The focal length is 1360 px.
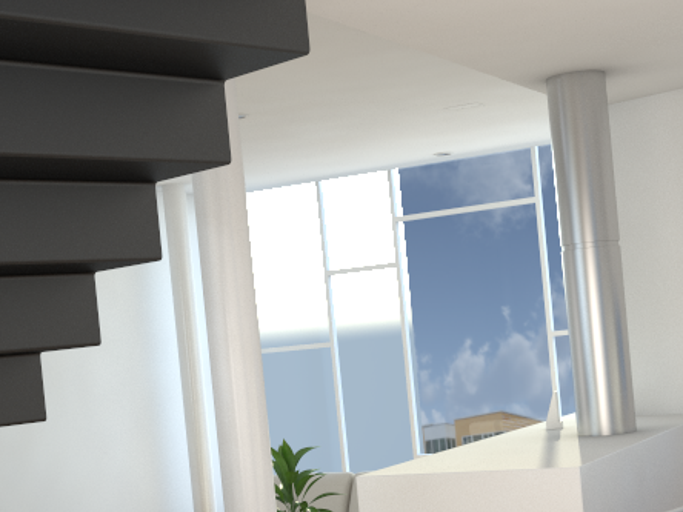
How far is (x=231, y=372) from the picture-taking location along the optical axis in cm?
379

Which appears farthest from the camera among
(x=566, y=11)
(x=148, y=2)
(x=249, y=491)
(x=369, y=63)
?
(x=369, y=63)

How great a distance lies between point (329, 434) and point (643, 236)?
4.00 metres

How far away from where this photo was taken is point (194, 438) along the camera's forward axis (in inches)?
342

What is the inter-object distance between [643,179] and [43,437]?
379cm

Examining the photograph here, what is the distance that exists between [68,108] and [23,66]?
0.11 meters

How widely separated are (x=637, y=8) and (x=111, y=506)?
5163 millimetres

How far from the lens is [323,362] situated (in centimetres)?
947

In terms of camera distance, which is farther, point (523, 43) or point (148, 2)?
point (523, 43)

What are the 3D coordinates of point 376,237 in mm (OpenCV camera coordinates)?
(232, -120, 9301)

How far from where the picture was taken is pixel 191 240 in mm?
9412

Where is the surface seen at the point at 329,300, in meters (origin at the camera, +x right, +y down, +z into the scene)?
(-0.08, 0.31, 9.42)

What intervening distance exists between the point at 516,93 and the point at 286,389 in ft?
11.7

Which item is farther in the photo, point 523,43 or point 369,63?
point 369,63

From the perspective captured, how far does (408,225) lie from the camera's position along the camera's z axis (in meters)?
9.20

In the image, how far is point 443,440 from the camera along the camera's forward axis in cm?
906

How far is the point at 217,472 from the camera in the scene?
9349mm

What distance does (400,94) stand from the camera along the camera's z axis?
644 cm

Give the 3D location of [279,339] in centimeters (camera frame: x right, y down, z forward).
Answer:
(-44, 59, 963)

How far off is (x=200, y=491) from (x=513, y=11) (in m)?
5.28

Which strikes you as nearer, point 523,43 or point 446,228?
point 523,43

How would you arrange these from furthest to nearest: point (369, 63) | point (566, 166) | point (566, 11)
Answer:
1. point (369, 63)
2. point (566, 166)
3. point (566, 11)

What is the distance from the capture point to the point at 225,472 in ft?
12.5
